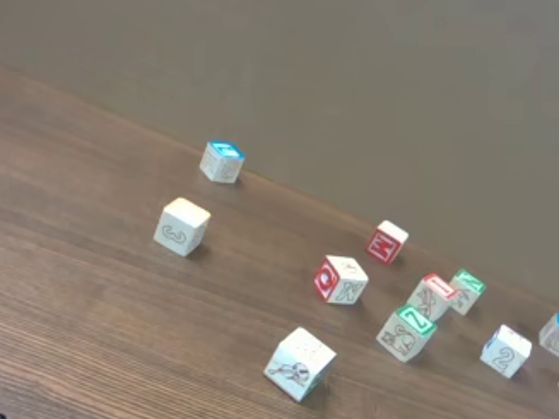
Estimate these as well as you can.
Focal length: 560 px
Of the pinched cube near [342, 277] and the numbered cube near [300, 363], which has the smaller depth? The numbered cube sits closer.
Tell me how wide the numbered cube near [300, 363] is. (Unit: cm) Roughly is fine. Just about 3 cm.
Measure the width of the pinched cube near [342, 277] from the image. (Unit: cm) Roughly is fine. 4 cm
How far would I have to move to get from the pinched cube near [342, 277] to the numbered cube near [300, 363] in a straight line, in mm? About 122 mm.
